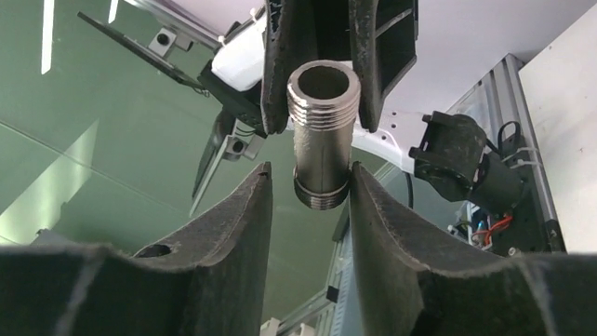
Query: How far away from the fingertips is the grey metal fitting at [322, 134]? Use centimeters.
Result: 4.2
